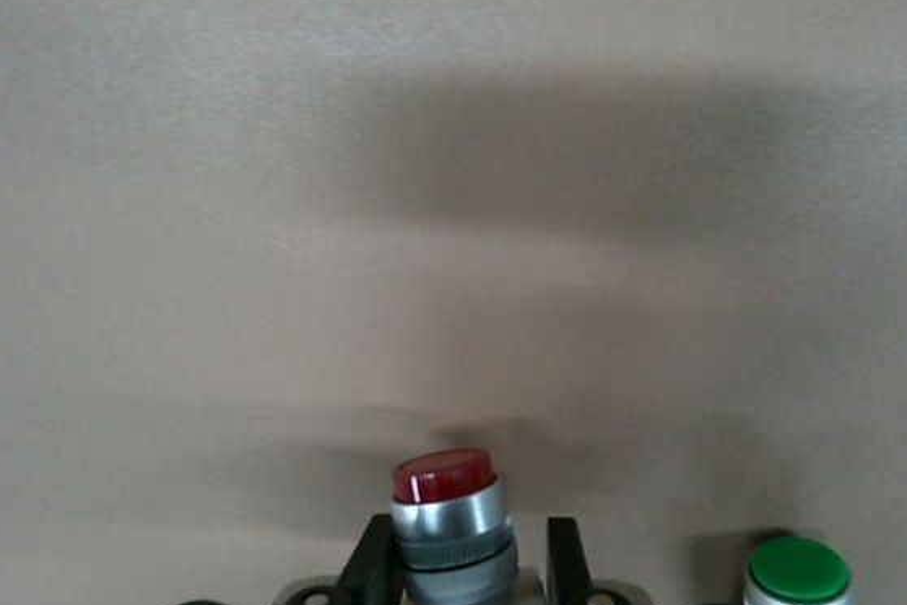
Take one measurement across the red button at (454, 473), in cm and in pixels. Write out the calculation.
True size ~ 2.2 cm
Opposite edges: (394, 485), (492, 466)
Size in pixels = sqrt((492 - 394)**2 + (485 - 466)**2) = 100 px
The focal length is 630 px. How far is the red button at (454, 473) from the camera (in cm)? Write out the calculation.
Distance = focal length * true size / size in pixels = 630 * 2.2 / 100 = 13.9 cm
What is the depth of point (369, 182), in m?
0.15
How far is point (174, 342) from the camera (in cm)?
16.1
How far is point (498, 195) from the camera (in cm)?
15.1
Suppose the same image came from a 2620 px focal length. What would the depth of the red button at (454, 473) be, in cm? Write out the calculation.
Distance = focal length * true size / size in pixels = 2620 * 2.2 / 100 = 57.6 cm
